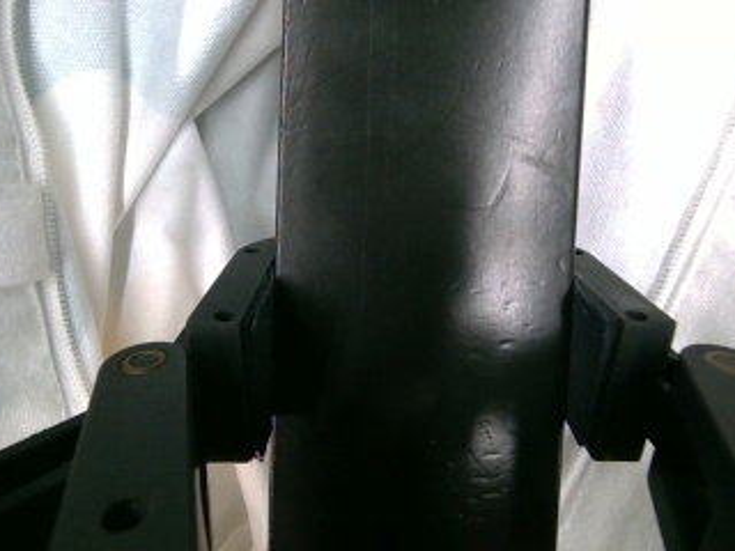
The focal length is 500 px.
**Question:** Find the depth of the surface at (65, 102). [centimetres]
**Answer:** 14.3 cm

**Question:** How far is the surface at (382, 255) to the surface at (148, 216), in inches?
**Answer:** 5.0 in

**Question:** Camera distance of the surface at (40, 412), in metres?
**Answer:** 0.126 m

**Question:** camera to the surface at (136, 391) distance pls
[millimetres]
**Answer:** 67 mm

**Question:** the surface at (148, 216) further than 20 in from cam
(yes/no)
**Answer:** no

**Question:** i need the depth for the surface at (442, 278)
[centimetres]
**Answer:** 8.6 cm

